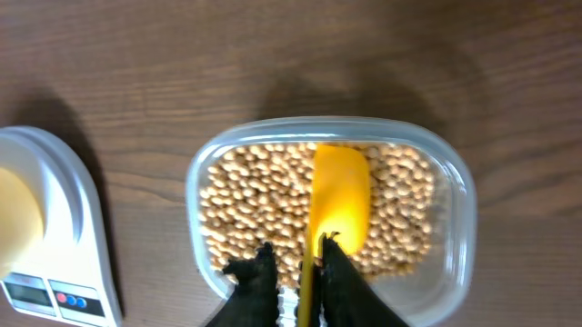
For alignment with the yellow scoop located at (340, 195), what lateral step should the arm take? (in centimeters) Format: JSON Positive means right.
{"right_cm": 2.8}

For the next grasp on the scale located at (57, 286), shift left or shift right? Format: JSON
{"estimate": "left"}

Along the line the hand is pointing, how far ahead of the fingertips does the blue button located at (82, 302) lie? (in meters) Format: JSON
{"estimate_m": 0.149}

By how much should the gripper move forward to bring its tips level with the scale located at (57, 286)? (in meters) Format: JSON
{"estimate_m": 0.157}

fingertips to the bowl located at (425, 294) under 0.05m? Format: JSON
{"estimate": false}

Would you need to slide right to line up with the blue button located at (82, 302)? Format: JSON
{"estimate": false}

